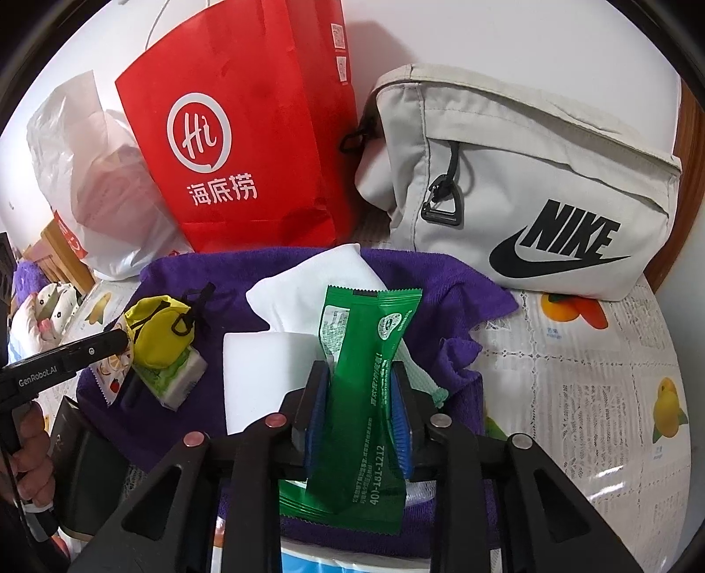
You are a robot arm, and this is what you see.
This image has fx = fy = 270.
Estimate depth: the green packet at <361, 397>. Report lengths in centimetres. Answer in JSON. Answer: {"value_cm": 10.4}
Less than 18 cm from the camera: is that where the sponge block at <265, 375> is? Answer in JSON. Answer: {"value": true}
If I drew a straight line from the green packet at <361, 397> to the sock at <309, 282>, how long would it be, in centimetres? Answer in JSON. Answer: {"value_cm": 8.1}
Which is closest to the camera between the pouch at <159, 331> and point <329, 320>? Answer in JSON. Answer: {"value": "point <329, 320>"}
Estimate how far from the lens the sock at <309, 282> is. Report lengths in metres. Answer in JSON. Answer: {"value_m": 0.160}
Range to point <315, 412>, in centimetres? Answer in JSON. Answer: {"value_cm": 8.1}
